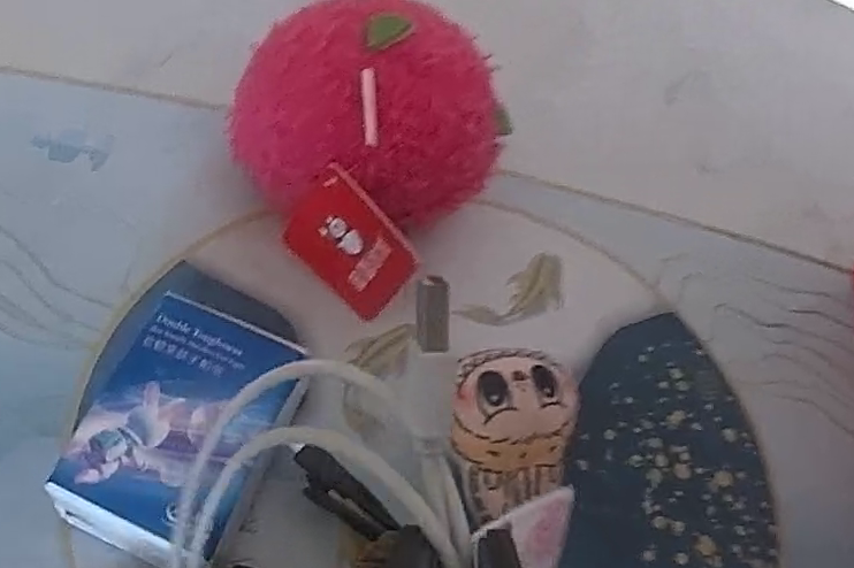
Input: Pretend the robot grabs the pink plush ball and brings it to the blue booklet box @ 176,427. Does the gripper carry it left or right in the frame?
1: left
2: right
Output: 1
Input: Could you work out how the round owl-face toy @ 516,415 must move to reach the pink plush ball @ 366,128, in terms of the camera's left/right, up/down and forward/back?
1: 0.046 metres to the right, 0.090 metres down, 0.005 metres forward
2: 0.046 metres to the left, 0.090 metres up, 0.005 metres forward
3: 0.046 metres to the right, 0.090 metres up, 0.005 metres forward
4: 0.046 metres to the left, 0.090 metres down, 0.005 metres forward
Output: 2
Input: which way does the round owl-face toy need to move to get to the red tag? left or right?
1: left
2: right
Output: 1
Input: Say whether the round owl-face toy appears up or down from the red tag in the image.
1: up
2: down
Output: 2
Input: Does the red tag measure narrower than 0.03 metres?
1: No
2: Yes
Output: 1
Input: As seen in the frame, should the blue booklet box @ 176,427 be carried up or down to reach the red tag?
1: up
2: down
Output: 1
